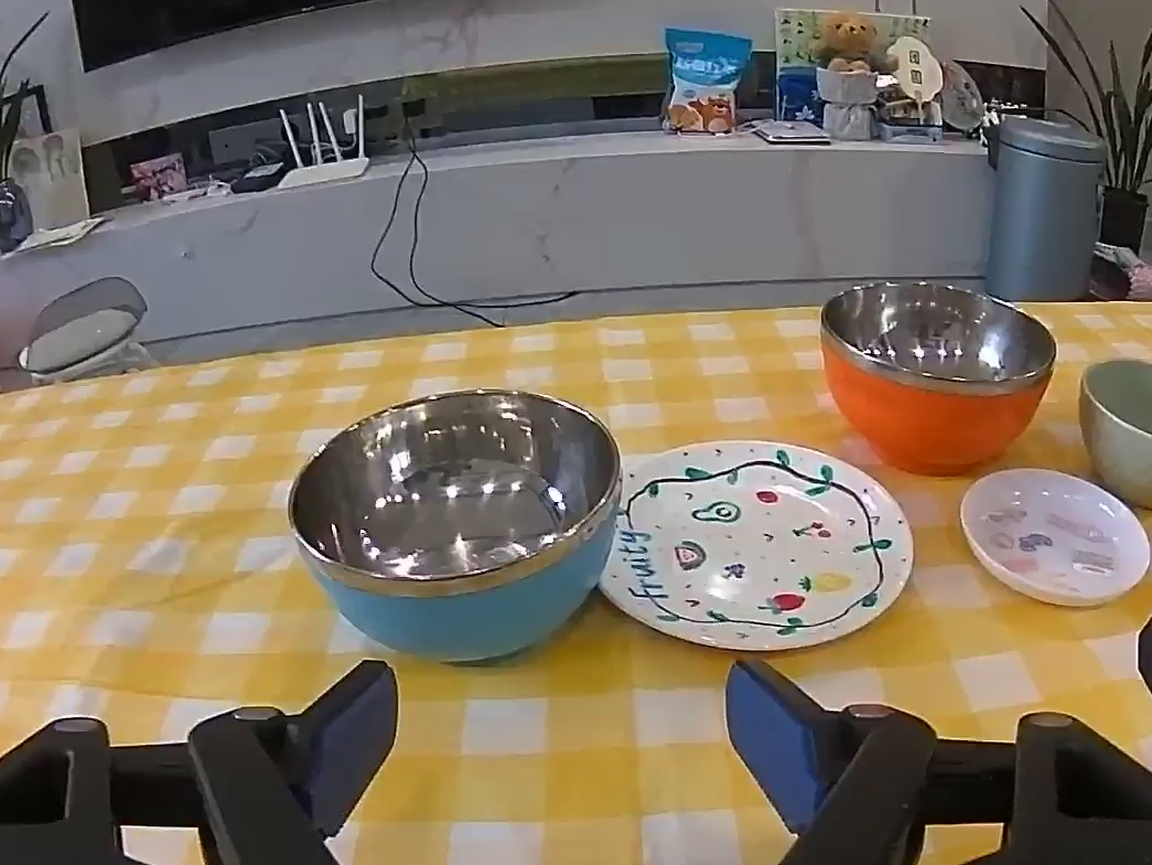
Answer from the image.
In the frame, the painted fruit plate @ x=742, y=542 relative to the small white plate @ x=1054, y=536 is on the left.
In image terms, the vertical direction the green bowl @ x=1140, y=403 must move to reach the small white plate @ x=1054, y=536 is down.
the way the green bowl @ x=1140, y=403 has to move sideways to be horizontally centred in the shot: left.
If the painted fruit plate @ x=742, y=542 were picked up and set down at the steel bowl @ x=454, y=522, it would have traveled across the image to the left.
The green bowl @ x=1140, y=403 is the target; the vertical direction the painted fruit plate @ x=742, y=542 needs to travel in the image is up.
